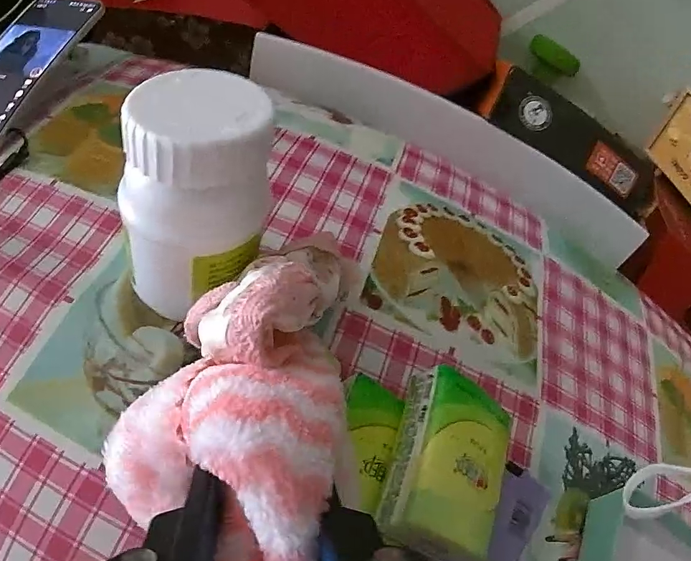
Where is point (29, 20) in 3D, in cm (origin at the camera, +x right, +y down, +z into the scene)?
(-23.4, -23.3, 24.6)

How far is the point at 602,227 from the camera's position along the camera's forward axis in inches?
14.50

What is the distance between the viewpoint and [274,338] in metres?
0.117

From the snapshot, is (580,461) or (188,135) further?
(580,461)

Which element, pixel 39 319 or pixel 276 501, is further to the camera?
pixel 39 319

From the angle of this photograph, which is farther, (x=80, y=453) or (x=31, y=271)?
(x=31, y=271)

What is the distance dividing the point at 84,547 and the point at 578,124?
445 millimetres

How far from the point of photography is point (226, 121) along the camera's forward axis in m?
0.125

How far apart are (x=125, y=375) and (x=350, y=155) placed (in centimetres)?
20.9

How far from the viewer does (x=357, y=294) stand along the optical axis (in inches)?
8.98

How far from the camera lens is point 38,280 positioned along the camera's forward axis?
175mm

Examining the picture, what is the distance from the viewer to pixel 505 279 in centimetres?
27.5

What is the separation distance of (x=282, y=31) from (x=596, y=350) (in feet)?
1.206

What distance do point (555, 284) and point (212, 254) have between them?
241mm

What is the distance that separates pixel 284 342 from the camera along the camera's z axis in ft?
0.395

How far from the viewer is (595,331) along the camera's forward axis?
280mm

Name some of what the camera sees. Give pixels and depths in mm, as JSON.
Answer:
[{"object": "white bottle", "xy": [191, 188], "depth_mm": 128}, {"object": "fluffy sock", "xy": [259, 438], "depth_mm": 95}]

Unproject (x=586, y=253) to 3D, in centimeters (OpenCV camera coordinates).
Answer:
(20.5, -3.1, 33.4)
